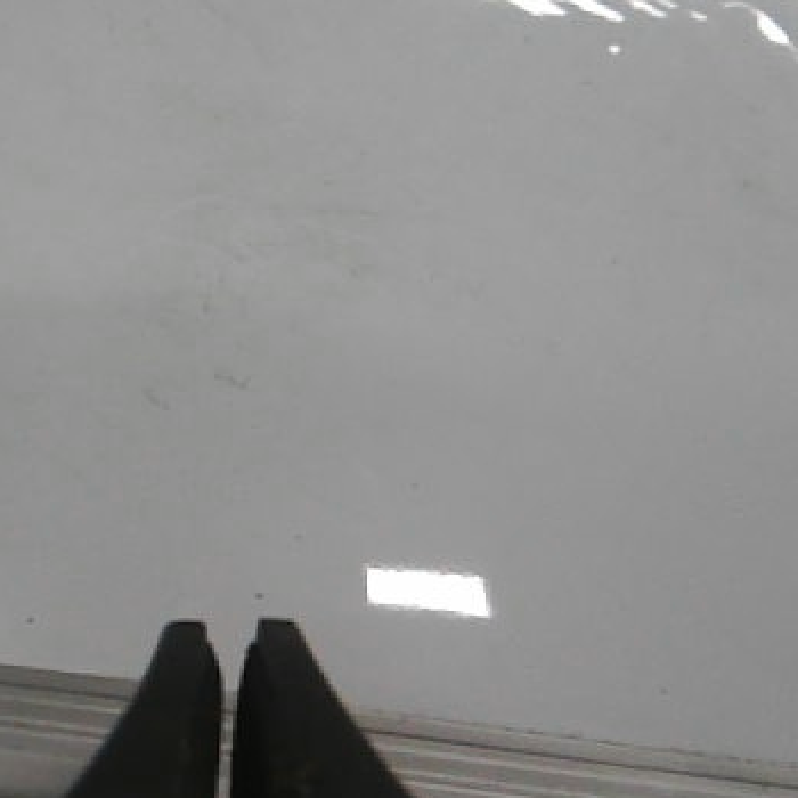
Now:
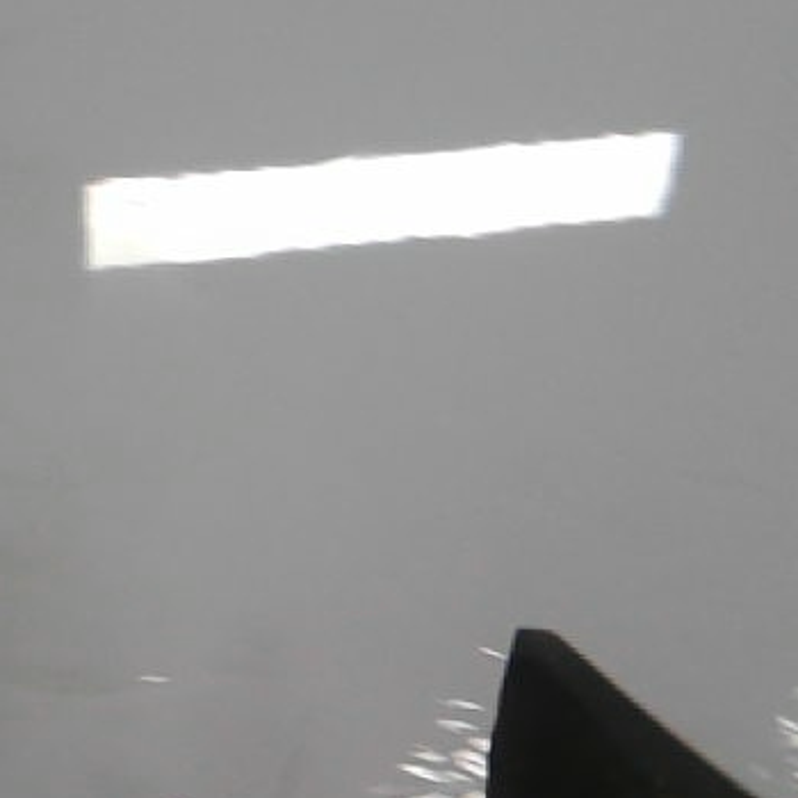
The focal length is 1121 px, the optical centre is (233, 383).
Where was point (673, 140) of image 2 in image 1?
out of view
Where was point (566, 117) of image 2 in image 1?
out of view
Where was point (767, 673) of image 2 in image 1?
out of view
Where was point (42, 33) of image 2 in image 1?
out of view
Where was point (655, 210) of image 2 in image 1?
out of view
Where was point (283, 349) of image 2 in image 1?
out of view
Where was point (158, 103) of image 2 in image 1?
out of view
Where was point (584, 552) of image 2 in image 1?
out of view
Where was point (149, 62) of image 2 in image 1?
out of view
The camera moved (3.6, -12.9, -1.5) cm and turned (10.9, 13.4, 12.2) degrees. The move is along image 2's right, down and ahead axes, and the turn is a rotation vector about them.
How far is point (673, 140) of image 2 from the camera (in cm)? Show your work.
In image 1: out of view, so can't triangulate
Estimated depth ≈ 26.4 cm
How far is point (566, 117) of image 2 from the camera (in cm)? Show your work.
In image 1: out of view, so can't triangulate
Estimated depth ≈ 26.0 cm
